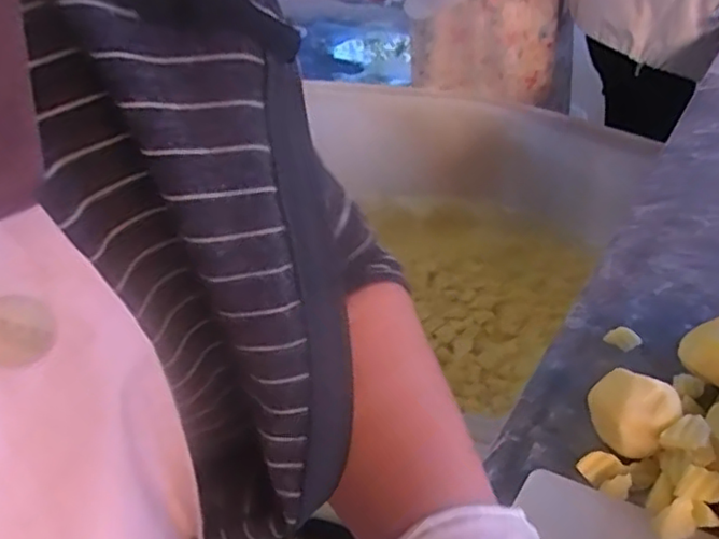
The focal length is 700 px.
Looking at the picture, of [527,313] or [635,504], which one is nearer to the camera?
[635,504]

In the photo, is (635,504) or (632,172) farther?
(632,172)

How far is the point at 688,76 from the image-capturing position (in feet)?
3.612

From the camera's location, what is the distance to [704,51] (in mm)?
1076

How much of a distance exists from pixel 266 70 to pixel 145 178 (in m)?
0.044

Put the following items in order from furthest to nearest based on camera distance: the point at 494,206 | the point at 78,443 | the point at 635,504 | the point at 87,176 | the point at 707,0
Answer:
the point at 494,206, the point at 707,0, the point at 635,504, the point at 87,176, the point at 78,443

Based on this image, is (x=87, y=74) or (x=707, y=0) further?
(x=707, y=0)

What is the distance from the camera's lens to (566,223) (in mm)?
1335

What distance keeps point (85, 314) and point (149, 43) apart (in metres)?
0.068

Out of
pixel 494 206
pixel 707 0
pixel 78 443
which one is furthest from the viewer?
pixel 494 206

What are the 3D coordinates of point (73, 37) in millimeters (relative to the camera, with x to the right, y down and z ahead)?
(-63, -52, 177)

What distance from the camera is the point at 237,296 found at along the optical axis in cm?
19.6

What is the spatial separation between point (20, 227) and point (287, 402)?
81mm

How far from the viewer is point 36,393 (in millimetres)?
171

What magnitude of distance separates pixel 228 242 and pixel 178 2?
6.1 cm

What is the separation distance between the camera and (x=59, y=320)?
0.175 metres

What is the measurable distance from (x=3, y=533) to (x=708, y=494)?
1.197ft

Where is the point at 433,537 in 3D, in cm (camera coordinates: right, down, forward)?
(2.7, 9.6, 24.2)

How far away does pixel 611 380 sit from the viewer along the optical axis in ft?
1.466

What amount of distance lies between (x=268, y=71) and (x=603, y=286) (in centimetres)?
45.5

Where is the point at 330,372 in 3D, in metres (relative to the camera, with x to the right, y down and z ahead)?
(-0.007, 0.032, 0.214)

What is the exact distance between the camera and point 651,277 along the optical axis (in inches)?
22.94

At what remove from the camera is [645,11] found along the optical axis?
42.64 inches
